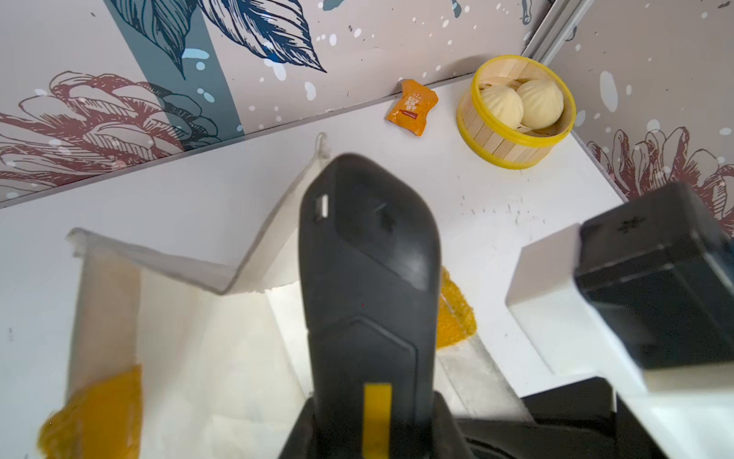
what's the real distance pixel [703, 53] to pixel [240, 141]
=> roughly 25.4in
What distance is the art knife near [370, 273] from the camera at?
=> roughly 2.6in
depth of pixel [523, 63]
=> roughly 19.9in
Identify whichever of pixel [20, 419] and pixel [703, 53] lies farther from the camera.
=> pixel [703, 53]
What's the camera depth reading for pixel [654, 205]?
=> roughly 2.9in
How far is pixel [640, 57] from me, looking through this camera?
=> roughly 18.9in
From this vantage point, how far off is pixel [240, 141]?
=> roughly 17.9in
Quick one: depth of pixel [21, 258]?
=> roughly 13.8in
